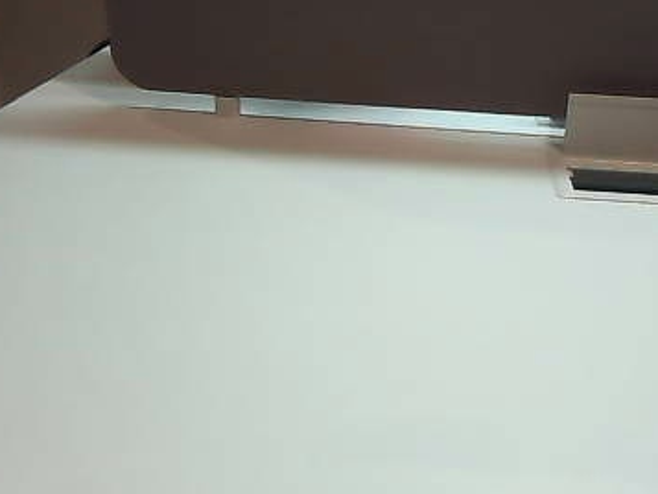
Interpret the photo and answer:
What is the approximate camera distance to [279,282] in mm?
521

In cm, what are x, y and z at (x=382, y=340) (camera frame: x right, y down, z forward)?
(2.9, 5.1, 45.9)

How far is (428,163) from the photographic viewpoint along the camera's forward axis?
0.715m

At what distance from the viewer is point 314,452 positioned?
0.377 meters

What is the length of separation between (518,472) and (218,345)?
178 millimetres

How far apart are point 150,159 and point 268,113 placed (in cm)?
15.2

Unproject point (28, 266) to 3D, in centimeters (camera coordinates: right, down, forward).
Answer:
(-18.3, 1.2, 54.4)

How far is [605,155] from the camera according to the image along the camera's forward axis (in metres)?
0.726

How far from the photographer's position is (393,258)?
54.9 cm

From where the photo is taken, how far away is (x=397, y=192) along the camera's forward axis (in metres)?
0.653

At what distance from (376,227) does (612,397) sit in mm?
234

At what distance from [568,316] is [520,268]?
2.58 inches

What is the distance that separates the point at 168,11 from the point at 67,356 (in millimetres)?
431

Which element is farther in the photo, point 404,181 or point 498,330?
point 404,181

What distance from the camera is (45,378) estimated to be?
434mm

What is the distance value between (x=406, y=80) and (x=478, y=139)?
8.6cm

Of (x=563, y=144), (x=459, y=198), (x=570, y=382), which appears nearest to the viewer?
(x=570, y=382)

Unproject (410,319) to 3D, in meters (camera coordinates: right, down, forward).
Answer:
(0.047, 0.042, 0.480)

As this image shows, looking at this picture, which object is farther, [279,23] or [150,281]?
[279,23]

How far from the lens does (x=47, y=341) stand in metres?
0.465

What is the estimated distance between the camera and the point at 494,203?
0.635 meters

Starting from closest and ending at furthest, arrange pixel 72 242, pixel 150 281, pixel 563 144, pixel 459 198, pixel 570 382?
pixel 570 382 < pixel 150 281 < pixel 72 242 < pixel 459 198 < pixel 563 144

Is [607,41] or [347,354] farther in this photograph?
[607,41]
